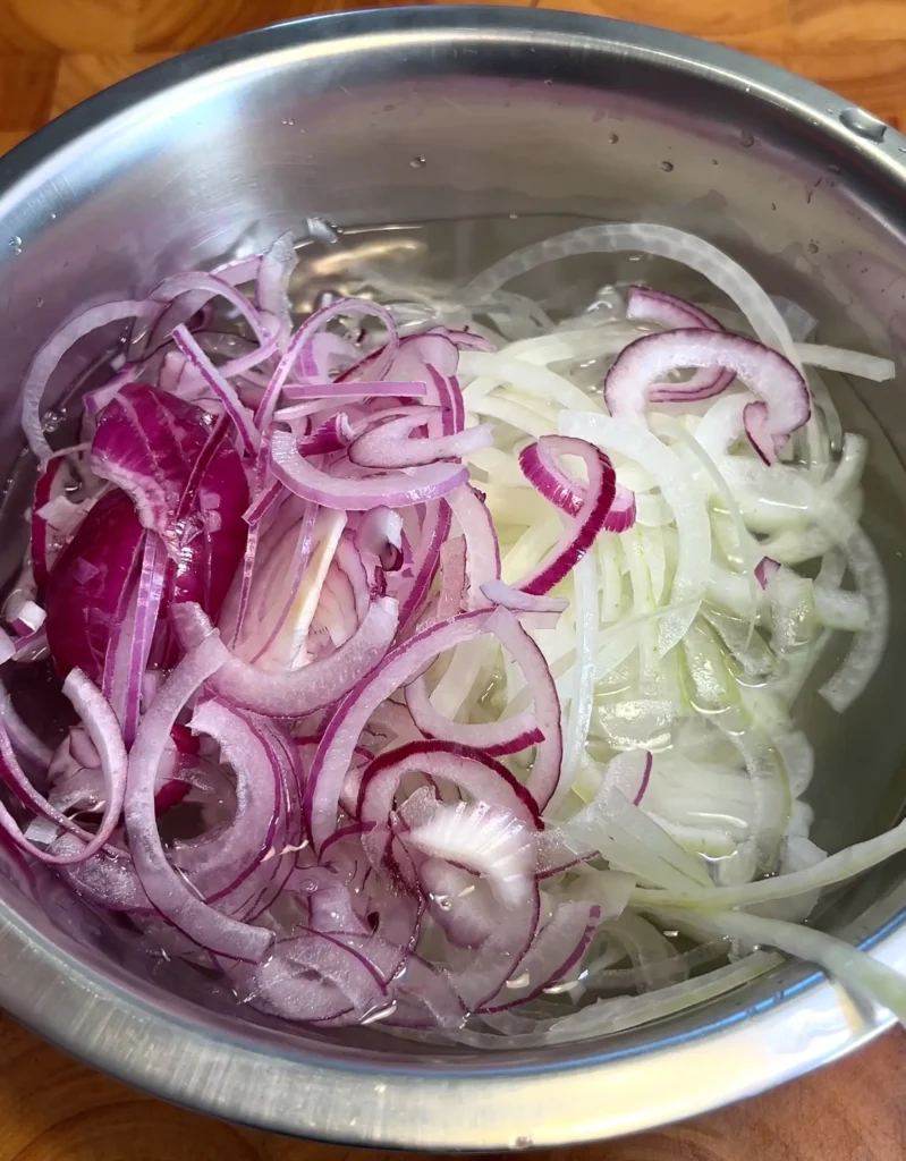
Depth reading at the purple onion skin at (121, 549)?
=> Around 0.289 m
Tell me how far into the scene the sliced red onion at (145, 820) sits, measured from the camera.
=> Around 0.268 m
i need the depth for the surface at (604, 262)
=> Around 0.372 m
Checking: how far is the surface at (185, 822) from my camera right now?
=> Around 0.287 m
how far away is the surface at (391, 492) from the camera in this shot
=> Around 0.286 m
Depth to the surface at (849, 703), please.
=> Around 0.315 m
